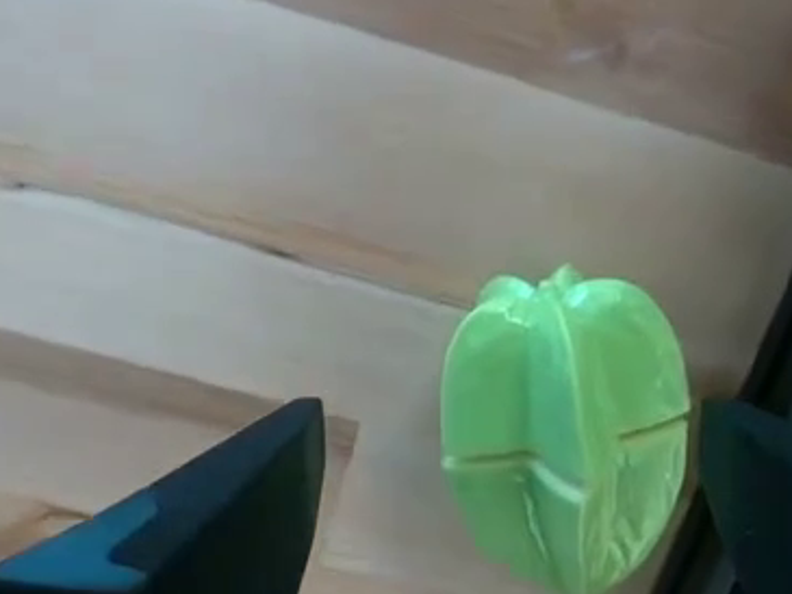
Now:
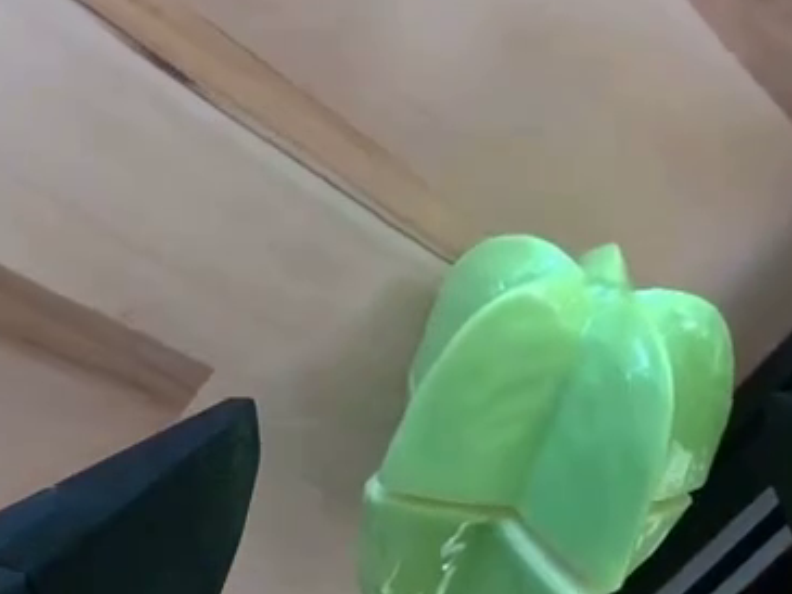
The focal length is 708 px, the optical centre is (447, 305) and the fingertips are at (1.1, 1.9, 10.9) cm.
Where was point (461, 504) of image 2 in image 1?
[498, 456]
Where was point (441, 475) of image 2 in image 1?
[477, 439]
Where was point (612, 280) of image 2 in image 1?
[561, 285]
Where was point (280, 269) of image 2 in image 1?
[377, 347]
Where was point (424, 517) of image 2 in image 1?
[487, 469]
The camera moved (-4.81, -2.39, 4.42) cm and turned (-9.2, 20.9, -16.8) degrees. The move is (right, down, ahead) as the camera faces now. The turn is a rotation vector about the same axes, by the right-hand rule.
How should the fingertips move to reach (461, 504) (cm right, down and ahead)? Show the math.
Match in image 1: (498, 456)
Lens distortion: small
With the camera's turn undone = (498, 456) rotated by (9.2, -20.9, 16.8) degrees = (207, 315)
Shift in x = 207 − 461 = -254 px
Pixels from centre = 207 − 447 = -240 px
Depth = (focal length × move right − pixels from centre × move ahead) / shift = (708 × (-4.81) − (-240) × 4.42) / (-254) = (-3405.48 − (-1060.8)) / (-254) = -2344.68 / (-254) = 9.2 cm
Right of the camera = (x − centre x) × depth / focal length = (461 − 447) × 9.2 / 708 = 0.2 cm
Down from the camera = (y − centre y) × depth / focal length = (504 − 305) × 9.2 / 708 = 2.6 cm
Offset = (right, down, depth) − fingertips = (0.2, 2.6, 9.2) − (1.1, 1.9, 10.9) = (-0.9, 0.7, -1.7) cm
If I closed now, would that point be between the fingertips? yes
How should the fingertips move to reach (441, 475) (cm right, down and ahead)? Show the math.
Match in image 1: (477, 439)
Lens distortion: small
With the camera's turn undone = (477, 439) rotated by (9.2, -20.9, 16.8) degrees = (190, 293)
Shift in x = 190 − 441 = -251 px
Pixels from centre = 190 − 447 = -257 px
Depth = (focal length × move right − pixels from centre × move ahead) / shift = (708 × (-4.81) − (-257) × 4.42) / (-251) = (-3405.48 − (-1135.94)) / (-251) = -2269.54 / (-251) = 9.0 cm
Right of the camera = (x − centre x) × depth / focal length = (441 − 447) × 9.0 / 708 = -0.1 cm
Down from the camera = (y − centre y) × depth / focal length = (475 − 305) × 9.0 / 708 = 2.2 cm
Offset = (right, down, depth) − fingertips = (-0.1, 2.2, 9.0) − (1.1, 1.9, 10.9) = (-1.2, 0.3, -1.9) cm
If I closed now, would that point be between the fingertips? yes
